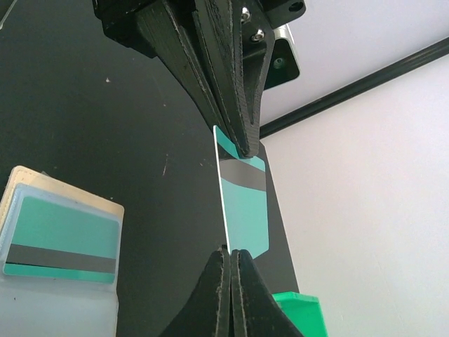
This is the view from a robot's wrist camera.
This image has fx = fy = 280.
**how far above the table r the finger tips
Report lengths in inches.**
6.6 inches

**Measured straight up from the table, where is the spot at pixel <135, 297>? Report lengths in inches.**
0.0 inches

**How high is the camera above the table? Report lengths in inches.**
8.4 inches

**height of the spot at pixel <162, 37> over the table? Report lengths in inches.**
6.5 inches

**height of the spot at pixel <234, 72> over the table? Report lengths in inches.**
7.4 inches

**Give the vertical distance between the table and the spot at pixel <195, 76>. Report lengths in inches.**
6.8 inches

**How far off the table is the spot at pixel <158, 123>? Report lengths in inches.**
0.0 inches

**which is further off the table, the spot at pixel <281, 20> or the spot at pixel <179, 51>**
The spot at pixel <281, 20>

